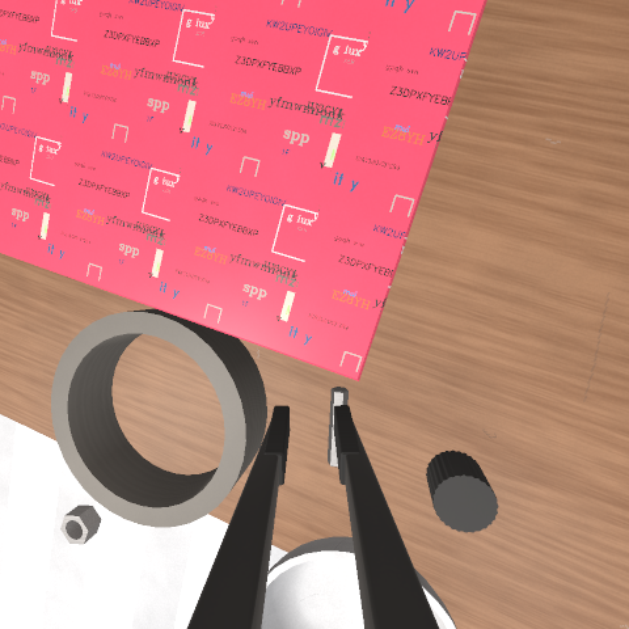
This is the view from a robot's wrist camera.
Input: how far till the fingertips are even with the nut
Output: 1.3 in
Input: My camera shows point (582, 334); should I move up or down in this frame to point straight at it?
Output: Up
Input: Relative move from jaws to the roll of tape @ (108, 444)?
Output: Left: 3.9 in, down: 1.3 in and forward: 1.2 in
Input: How far apart sideways are the gripper tips and the cap, and in what direction?
Output: Right: 2.1 in
Input: In the wrist cam view, is the box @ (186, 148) up or down from where the gripper points, and by how much?
Output: Up: 3.7 in
